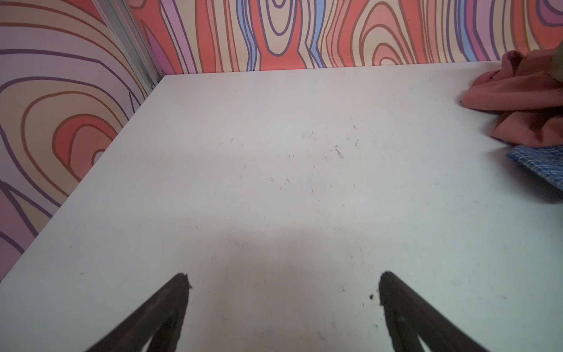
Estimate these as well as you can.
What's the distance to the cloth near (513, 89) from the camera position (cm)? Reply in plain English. Maybe 24.5 cm.
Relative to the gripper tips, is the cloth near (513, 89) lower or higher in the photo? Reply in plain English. The cloth near (513, 89) is higher in the photo.
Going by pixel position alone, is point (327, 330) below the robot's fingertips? Yes.
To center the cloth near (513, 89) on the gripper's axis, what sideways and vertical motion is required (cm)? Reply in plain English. The offset is 29.0 cm to the right and 6.5 cm up.
